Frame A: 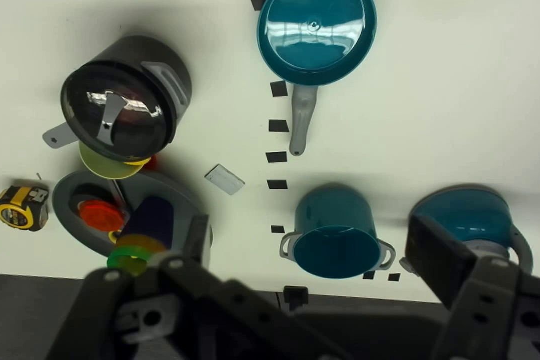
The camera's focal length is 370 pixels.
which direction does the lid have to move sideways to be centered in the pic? Right.
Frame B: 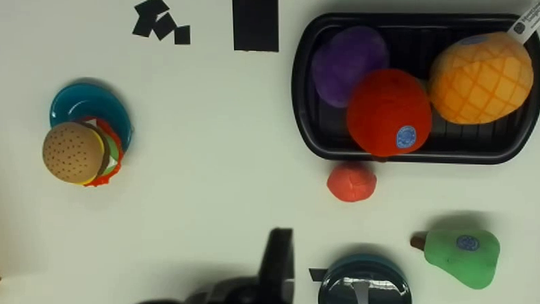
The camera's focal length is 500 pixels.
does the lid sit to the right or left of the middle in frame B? Right.
